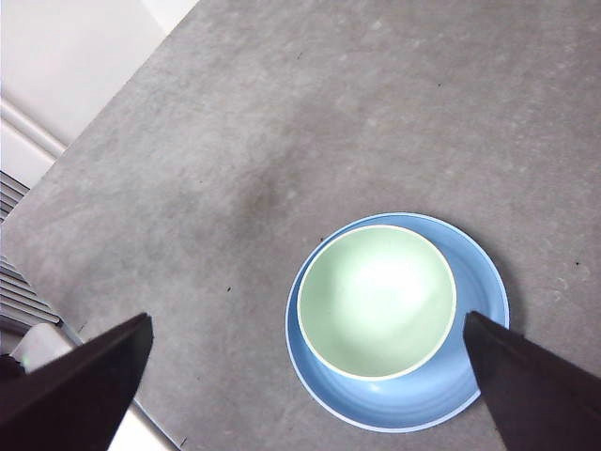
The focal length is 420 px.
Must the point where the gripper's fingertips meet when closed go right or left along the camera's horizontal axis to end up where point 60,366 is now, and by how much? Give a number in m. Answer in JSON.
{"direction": "left", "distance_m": 0.054}

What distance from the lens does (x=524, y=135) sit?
1.453ft

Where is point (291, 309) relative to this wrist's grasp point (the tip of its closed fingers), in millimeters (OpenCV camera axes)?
(-17, 55, 296)

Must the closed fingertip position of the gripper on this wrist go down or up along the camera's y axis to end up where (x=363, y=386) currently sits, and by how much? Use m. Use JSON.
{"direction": "down", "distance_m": 0.114}

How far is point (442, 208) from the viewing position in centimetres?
43.7

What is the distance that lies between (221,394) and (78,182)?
0.460 metres

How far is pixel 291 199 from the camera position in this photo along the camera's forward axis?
516 millimetres

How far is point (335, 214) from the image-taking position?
48.1cm

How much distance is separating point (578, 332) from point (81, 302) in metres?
0.561

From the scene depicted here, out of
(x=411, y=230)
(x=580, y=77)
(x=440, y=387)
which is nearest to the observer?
(x=440, y=387)

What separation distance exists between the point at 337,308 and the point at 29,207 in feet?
1.928

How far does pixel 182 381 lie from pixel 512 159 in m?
0.413

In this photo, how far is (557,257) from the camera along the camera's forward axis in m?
0.374

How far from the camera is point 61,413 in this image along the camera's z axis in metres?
0.085

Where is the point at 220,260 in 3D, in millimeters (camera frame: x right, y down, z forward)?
(-106, 44, 510)

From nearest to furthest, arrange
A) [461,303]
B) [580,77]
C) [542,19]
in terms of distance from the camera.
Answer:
[461,303]
[580,77]
[542,19]

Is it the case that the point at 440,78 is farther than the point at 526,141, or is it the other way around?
the point at 440,78

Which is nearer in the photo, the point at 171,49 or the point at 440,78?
the point at 440,78

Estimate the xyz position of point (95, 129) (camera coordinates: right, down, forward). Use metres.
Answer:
(-0.378, -0.169, 0.757)

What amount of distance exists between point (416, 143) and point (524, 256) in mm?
176

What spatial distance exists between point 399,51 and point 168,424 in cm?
52.9

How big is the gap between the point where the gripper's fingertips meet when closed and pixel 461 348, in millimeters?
285

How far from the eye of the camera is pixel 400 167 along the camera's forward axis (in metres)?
0.480

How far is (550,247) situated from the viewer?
0.380 meters

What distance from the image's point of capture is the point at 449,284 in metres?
0.369

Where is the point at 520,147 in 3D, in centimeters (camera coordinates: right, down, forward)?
(21.9, -7.8, 43.8)

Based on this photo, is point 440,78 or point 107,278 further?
point 107,278
